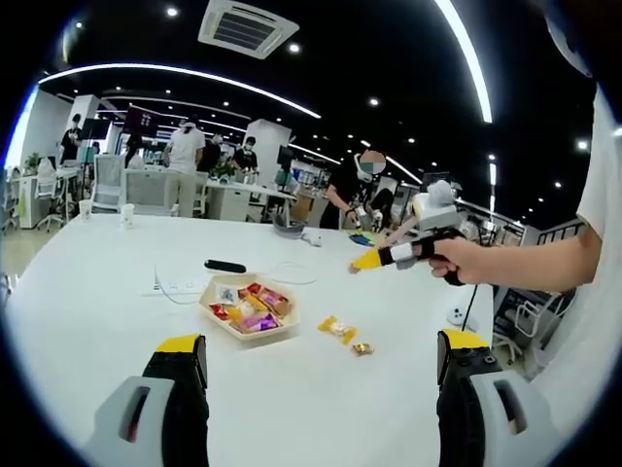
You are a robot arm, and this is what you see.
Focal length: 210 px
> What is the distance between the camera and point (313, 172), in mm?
I'd say 5656 mm.
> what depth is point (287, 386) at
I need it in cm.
About 24.7 cm.
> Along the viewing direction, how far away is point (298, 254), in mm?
The depth is 818 mm.
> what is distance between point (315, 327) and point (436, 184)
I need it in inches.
Estimated: 14.1 in.
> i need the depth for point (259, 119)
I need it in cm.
Its depth is about 495.3 cm.
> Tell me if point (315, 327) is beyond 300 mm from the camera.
Yes
